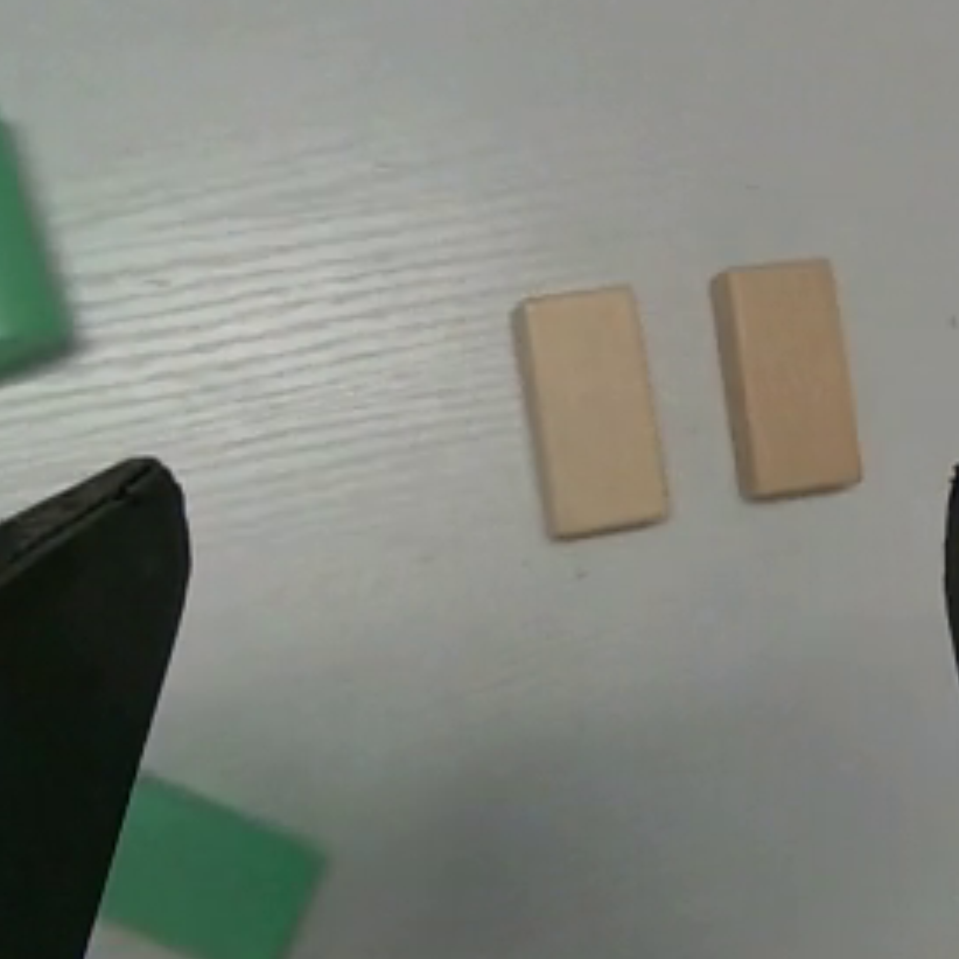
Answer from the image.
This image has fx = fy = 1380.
How long is the pale tan block at (582, 362), measured along its longest visible side? Use a full sentence. Answer: The estimate for the length of the pale tan block at (582, 362) is 5.8 cm.
Quick check: the pale tan block at (582, 362) wider than 1.5 cm? Answer yes or no. Answer: Yes.
